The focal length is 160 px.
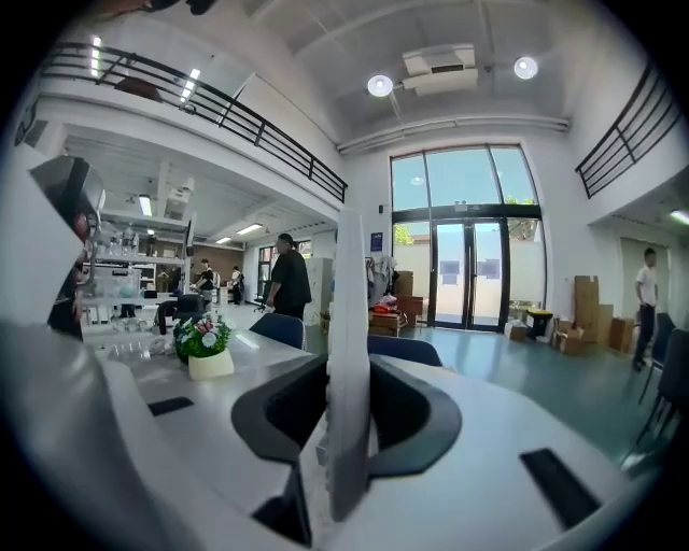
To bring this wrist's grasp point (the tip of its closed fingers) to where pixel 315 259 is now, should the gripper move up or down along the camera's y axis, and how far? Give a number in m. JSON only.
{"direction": "up", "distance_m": 0.425}

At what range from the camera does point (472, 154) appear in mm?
2918

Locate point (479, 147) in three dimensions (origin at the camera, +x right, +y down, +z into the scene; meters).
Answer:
(3.312, -3.170, 2.790)

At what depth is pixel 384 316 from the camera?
2446 millimetres

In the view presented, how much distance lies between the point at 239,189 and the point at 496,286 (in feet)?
17.96

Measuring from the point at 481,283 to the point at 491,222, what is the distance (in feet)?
4.48

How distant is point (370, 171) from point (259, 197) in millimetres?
2909

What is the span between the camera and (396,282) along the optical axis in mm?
3459

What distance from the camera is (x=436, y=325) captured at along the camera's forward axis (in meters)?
3.33

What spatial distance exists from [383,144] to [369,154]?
477 mm

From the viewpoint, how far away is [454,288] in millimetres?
3216

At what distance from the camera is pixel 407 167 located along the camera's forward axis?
375.3 cm

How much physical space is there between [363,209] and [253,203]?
2.63 meters

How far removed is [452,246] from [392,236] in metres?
1.42

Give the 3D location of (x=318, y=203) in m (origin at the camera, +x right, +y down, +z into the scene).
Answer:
(-0.596, -1.442, 3.164)

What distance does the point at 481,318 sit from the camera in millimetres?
2860

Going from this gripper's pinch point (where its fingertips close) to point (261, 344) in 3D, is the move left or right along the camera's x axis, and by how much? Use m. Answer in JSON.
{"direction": "left", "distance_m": 0.346}

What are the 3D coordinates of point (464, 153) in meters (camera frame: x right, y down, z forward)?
(2.944, -3.045, 3.016)

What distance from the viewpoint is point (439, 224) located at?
3.39 m

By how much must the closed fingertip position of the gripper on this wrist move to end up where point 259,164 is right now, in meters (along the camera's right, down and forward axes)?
(-1.300, -1.706, 1.899)

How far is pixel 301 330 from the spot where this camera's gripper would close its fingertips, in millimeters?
653

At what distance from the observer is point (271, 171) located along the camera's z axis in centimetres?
220.2
